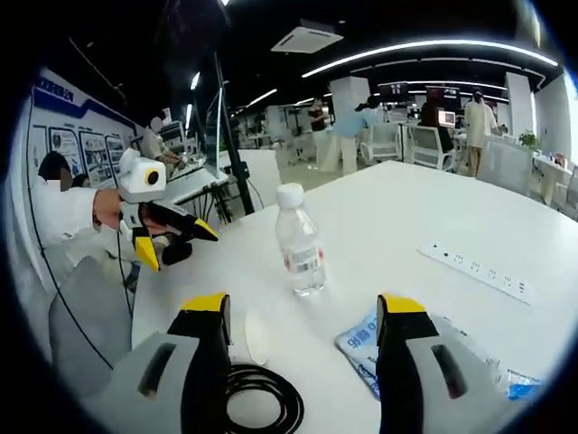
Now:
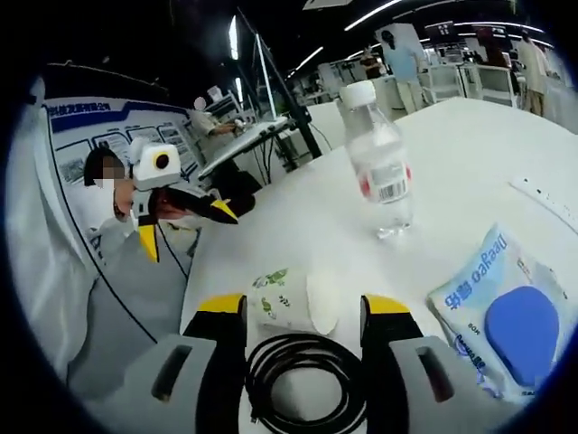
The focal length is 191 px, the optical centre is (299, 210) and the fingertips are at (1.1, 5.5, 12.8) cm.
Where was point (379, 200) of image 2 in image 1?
[297, 272]
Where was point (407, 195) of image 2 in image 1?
[319, 268]
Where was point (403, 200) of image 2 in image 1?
[315, 272]
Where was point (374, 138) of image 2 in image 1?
[297, 230]
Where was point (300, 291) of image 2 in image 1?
[240, 335]
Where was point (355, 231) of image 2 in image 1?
[278, 289]
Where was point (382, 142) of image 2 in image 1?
[302, 233]
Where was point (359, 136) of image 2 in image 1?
[286, 226]
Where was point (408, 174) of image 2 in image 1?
[321, 254]
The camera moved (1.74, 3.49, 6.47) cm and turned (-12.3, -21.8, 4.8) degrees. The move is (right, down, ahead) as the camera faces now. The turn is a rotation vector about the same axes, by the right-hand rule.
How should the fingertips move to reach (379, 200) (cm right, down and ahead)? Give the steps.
Same point in image 1: (297, 272)
Lens distortion: too large to triangulate
Estimated depth: about 17.4 cm
Right of the camera: about 7.8 cm
Down from the camera: about -1.0 cm
Offset = (right, down, depth) - fingertips = (7.8, -1.0, 17.4) - (1.1, 5.5, 12.8) = (6.7, -6.5, 4.6) cm
Is that point where the fingertips would close? no
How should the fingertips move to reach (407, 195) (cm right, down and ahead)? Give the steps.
Same point in image 1: (319, 268)
Lens distortion: too large to triangulate
Estimated depth: about 17.0 cm
Right of the camera: about 10.9 cm
Down from the camera: about -1.5 cm
Offset = (right, down, depth) - fingertips = (10.9, -1.5, 17.0) - (1.1, 5.5, 12.8) = (9.8, -7.0, 4.2) cm
Is that point where the fingertips would close? no
